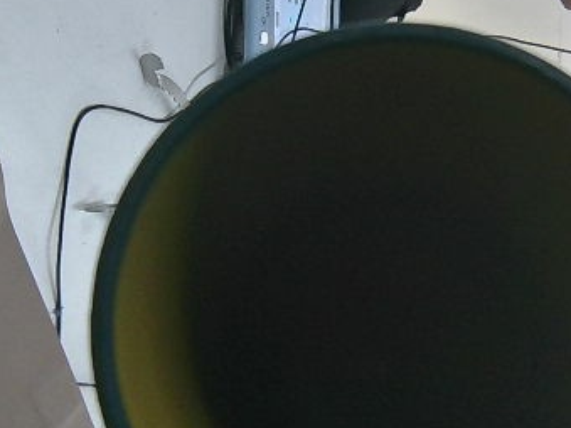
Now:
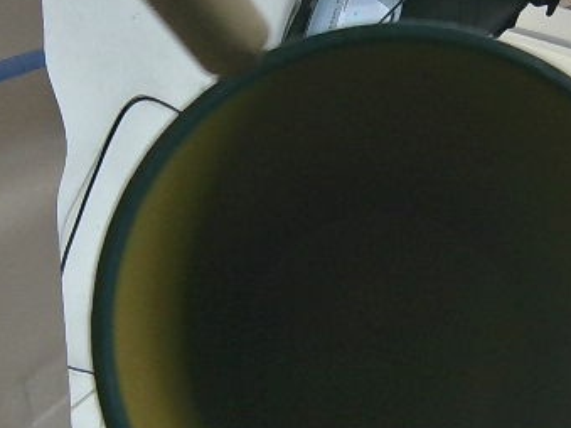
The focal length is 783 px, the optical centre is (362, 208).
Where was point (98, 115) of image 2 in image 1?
[50, 133]
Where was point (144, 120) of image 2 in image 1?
[99, 129]
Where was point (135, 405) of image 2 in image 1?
on the gripper
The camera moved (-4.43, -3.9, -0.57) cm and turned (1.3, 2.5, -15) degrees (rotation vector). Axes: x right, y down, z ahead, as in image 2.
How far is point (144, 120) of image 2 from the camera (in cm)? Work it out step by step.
In image 1: (99, 129)
Lens distortion: small
With the camera's turn undone = (99, 129) rotated by (-1.3, -2.5, 15) degrees = (89, 75)
Parallax in x = 89 - 144 = -55 px
Pixels from centre = 89 - 362 = -273 px
Depth = (focal length × move right - pixels from centre × move ahead) / parallax = (783 × (-4.43) - (-273) × (-0.57)) / (-55) = (-3468.69 - 155.61) / (-55) = -3624.3 / (-55) = 65.9 cm
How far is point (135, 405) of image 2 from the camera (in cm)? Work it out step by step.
In image 1: it moves with the camera, so can't triangulate
Estimated depth ≈ 9.8 cm
